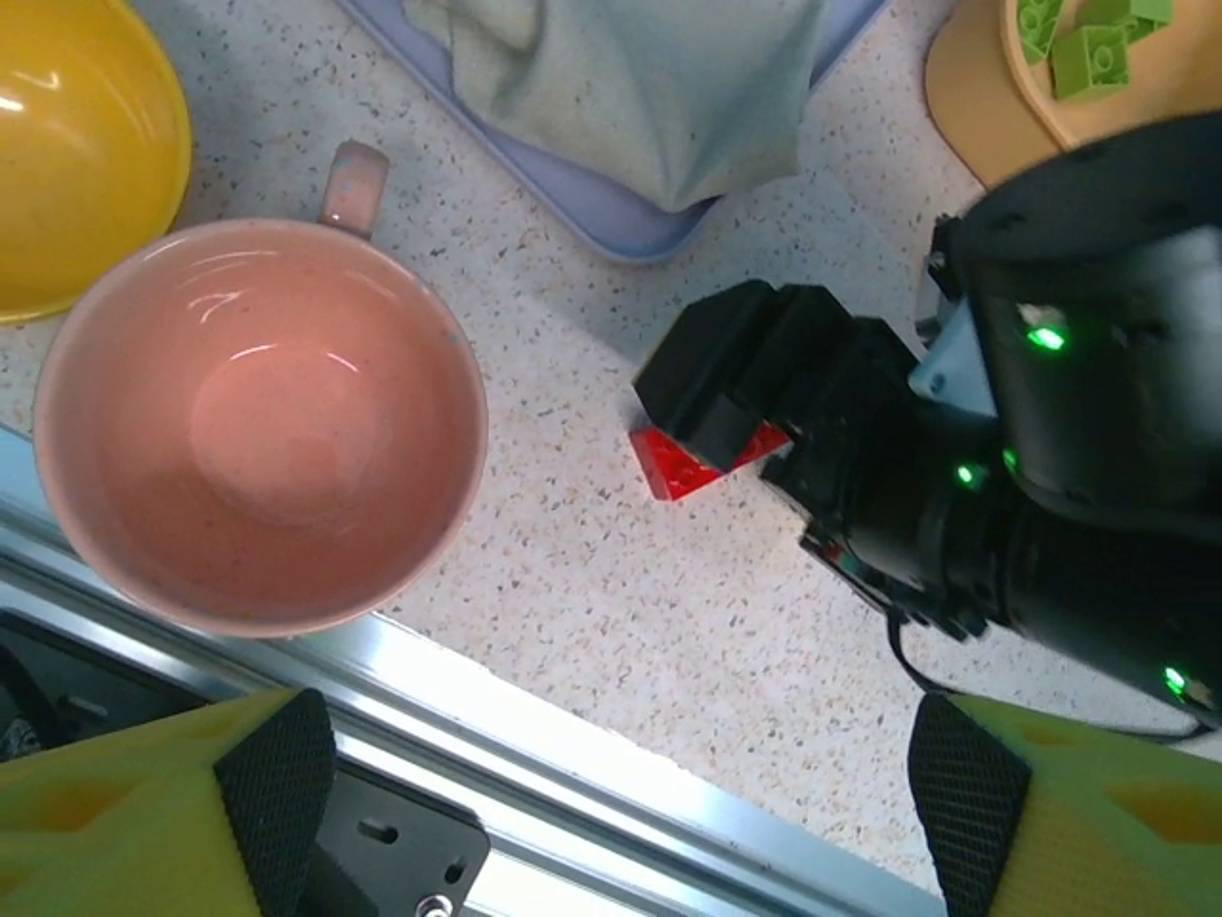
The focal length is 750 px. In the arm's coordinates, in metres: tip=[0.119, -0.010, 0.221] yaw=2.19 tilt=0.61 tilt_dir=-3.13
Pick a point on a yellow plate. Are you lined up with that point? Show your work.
Yellow plate: at (96, 123)
Spot straight below the gripper: (421, 552)
Offset right in the image: about -0.110 m
Offset up in the image: about 0.150 m
Image right, in the arm's axes = (cos(yaw), sin(yaw)) = (cos(2.19), sin(2.19)) = (-0.580, 0.814)
Image up, in the arm's axes = (-sin(yaw), cos(yaw)) = (-0.814, -0.580)
Move = offset right * image right + offset up * image up = -0.110 * (-0.580, 0.814) + 0.150 * (-0.814, -0.580) = (-0.058, -0.177) m
Target = tip + move = (0.119, -0.010) + (-0.058, -0.177) = (0.061, -0.187) m
Distance to move = sqrt((-0.058)^2 + (-0.177)^2) = 0.186 m
Lined up (within 0.02 m)? 0.186 >= 0.02, so no
